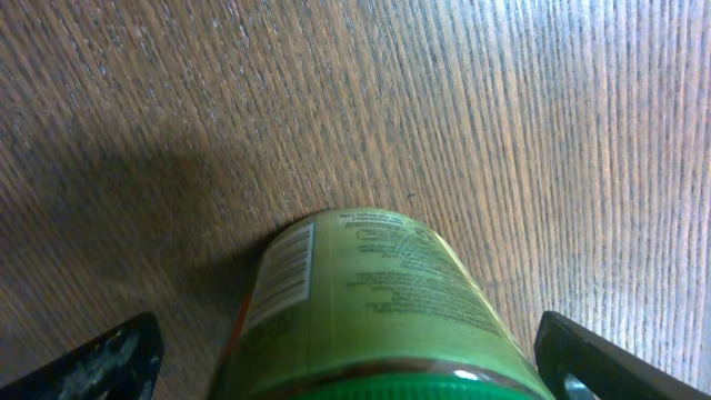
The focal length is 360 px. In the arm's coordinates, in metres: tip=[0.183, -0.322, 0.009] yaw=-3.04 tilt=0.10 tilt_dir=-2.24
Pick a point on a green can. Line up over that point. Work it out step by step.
Green can: at (369, 321)
Spot straight below the gripper: (347, 286)
Offset right in the picture ~ 0.001 m
Offset up in the picture ~ 0.030 m (as if seen from straight overhead; perspective puts the point's pixel below the landing spot)
Picture right, in the arm's axes = (cos(yaw), sin(yaw)) = (cos(-3.04), sin(-3.04)) = (-0.995, -0.101)
Picture up, in the arm's axes = (-sin(yaw), cos(yaw)) = (0.101, -0.995)
Move = offset right * picture right + offset up * picture up = 0.001 * (-0.995, -0.101) + 0.030 * (0.101, -0.995) = (0.002, -0.030) m
Goal = tip + move = (0.183, -0.322) + (0.002, -0.030) = (0.185, -0.352) m
Distance to move = sqrt(0.002**2 + (-0.030)**2) = 0.030 m
Lined up before the move (within 0.02 m)? 0.030 >= 0.02, so no
